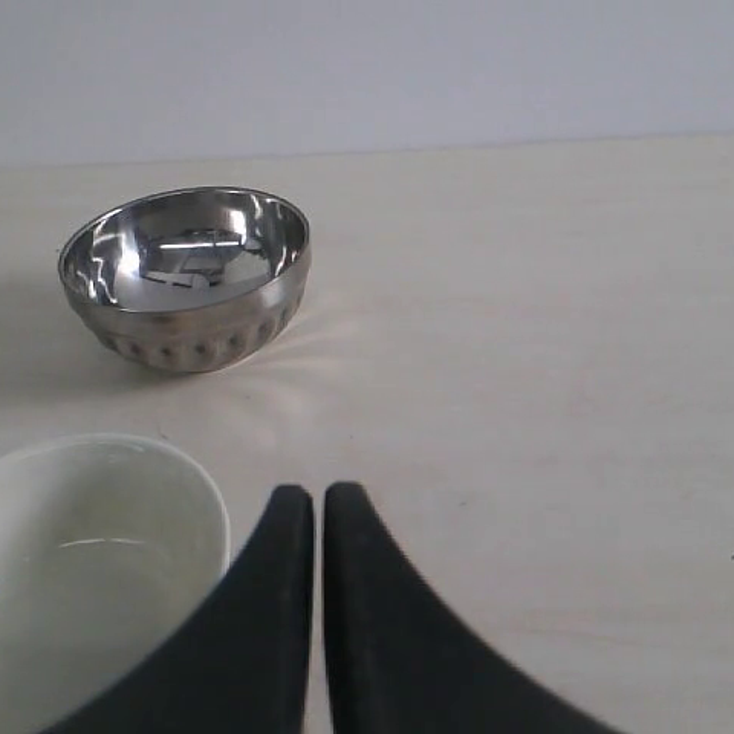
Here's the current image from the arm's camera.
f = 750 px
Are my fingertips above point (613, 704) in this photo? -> Yes
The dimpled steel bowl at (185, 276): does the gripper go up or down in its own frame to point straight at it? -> Down
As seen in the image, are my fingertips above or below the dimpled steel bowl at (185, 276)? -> Below
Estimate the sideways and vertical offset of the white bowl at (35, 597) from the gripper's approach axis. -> 4.5 inches left, 5.2 inches down
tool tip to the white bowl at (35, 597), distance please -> Approximately 9.1 inches
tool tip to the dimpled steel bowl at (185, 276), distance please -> Approximately 13.3 inches
